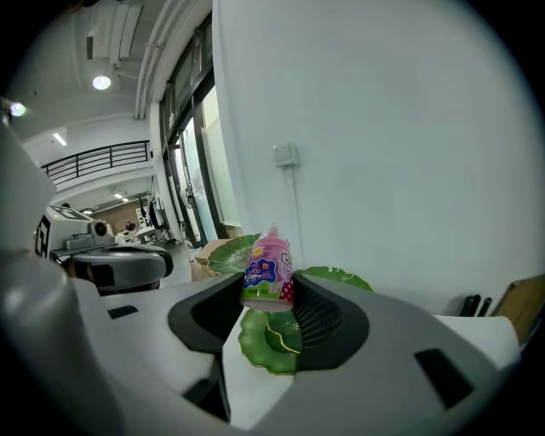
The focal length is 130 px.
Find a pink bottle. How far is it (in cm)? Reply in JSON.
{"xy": [267, 288], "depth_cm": 7.8}
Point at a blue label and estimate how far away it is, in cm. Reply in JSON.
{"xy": [260, 272], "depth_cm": 8.6}
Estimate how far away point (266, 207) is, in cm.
63.5
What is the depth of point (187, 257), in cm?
250.8
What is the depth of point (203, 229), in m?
2.191
